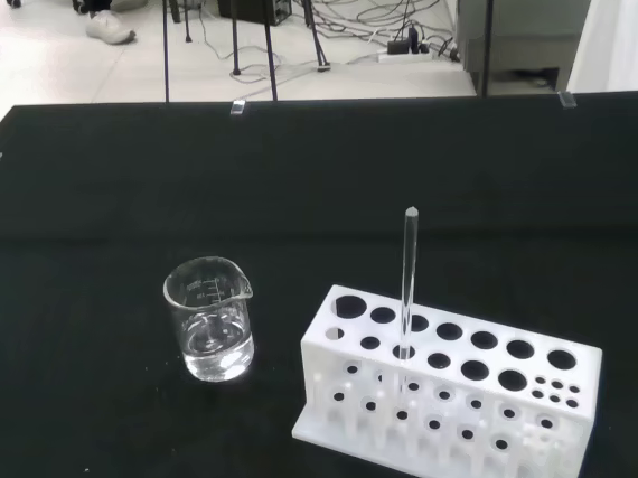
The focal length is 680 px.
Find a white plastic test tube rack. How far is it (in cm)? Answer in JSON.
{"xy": [490, 414], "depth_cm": 51.6}
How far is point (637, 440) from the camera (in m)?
0.57
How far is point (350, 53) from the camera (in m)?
2.98
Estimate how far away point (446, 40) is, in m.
3.01
